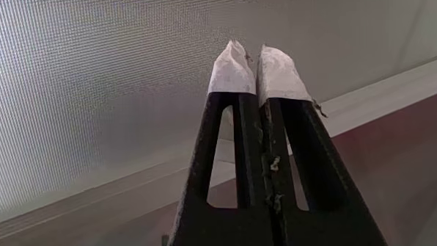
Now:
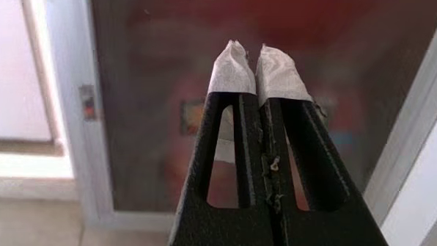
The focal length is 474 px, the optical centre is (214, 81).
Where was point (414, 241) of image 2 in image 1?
out of view
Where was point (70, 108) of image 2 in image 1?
hidden
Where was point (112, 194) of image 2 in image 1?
out of view
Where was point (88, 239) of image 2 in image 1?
out of view
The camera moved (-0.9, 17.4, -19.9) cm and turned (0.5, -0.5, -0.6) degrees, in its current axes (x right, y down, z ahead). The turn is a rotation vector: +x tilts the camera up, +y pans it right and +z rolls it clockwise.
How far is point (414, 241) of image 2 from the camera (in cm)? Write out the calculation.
Match in image 1: out of view, so can't triangulate
Depth by eye ≈ 90.3 cm
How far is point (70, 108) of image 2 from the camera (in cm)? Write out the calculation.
Match in image 1: hidden, so can't triangulate
Depth by eye ≈ 84.4 cm
